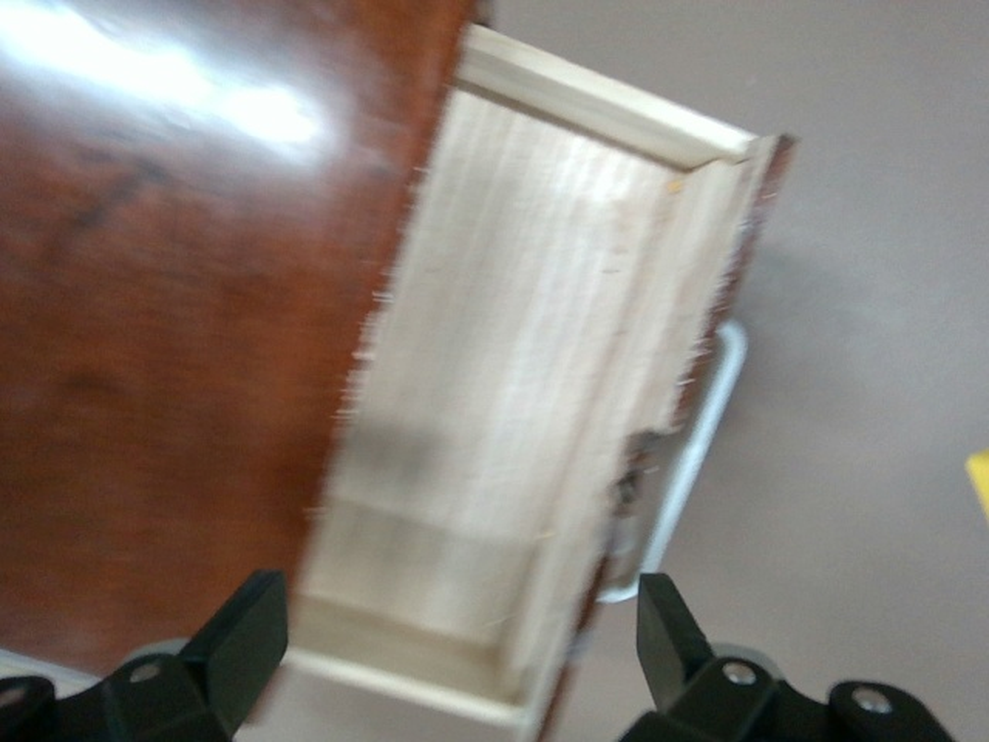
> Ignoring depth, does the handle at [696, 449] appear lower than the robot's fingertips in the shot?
no
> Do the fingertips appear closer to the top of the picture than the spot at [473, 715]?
yes
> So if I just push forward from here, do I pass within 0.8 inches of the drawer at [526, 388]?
no
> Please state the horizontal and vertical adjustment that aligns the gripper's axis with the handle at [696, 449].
4.5 inches right, 0.4 inches up
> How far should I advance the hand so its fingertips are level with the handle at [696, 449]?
approx. 6.2 inches
